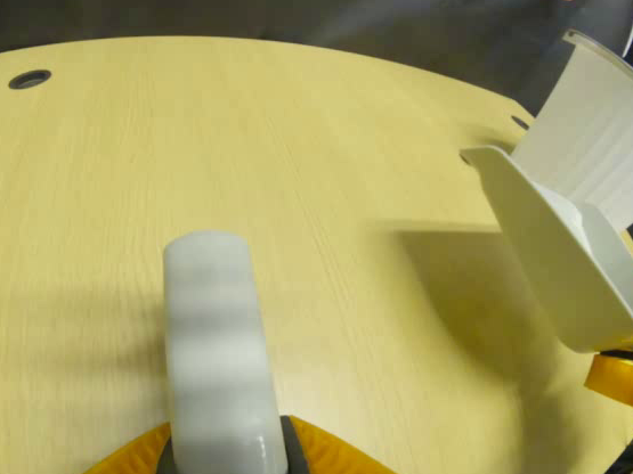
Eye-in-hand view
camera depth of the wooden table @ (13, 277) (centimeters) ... 17.7
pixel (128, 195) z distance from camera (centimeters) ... 24.7
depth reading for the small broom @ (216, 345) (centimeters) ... 11.7
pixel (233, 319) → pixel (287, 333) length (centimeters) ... 10.7
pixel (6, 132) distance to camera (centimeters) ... 24.8
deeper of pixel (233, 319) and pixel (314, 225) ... pixel (314, 225)
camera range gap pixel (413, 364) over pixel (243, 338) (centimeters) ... 11.8
